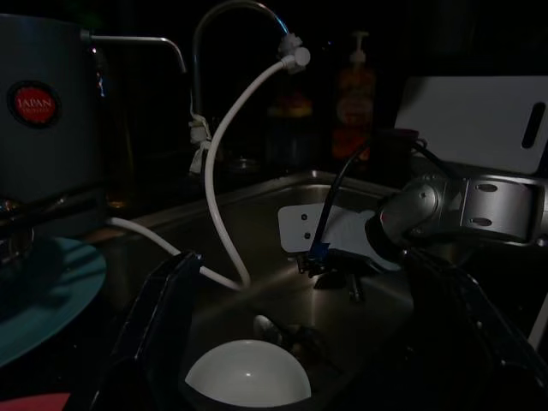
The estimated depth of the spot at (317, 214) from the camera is 318 mm.
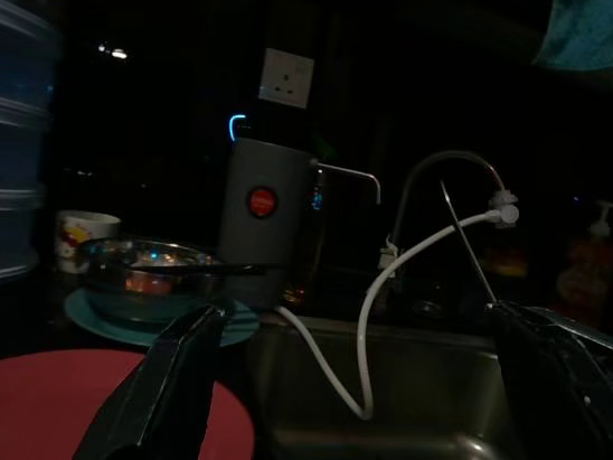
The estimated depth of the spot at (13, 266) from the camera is 590 mm.
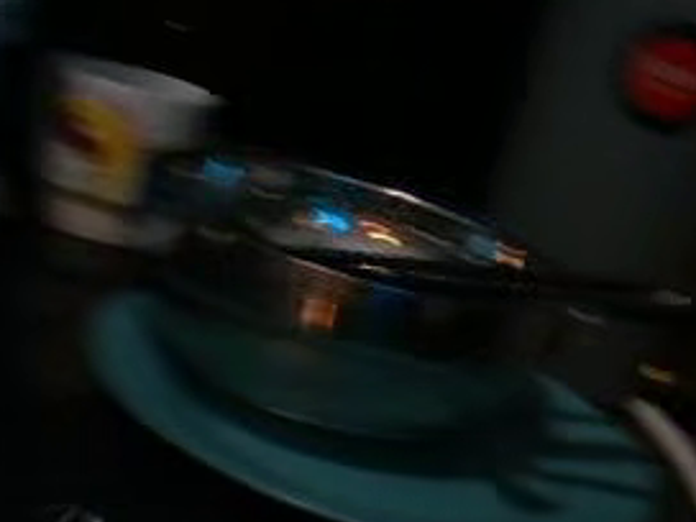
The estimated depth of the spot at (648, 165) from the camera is 489 mm.
